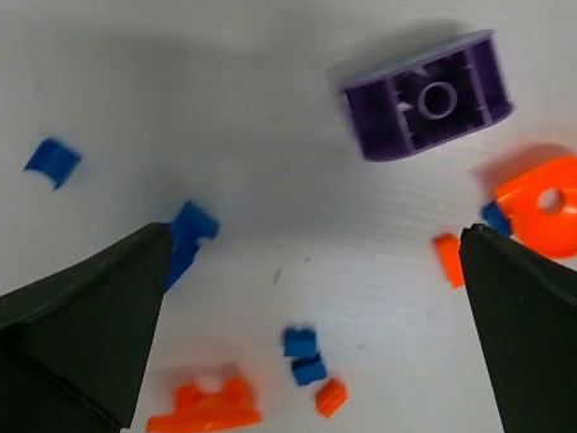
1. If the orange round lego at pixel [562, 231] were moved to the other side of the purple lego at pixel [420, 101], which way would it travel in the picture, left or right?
Left
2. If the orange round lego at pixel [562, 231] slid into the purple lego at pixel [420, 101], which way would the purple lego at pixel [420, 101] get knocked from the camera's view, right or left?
Left
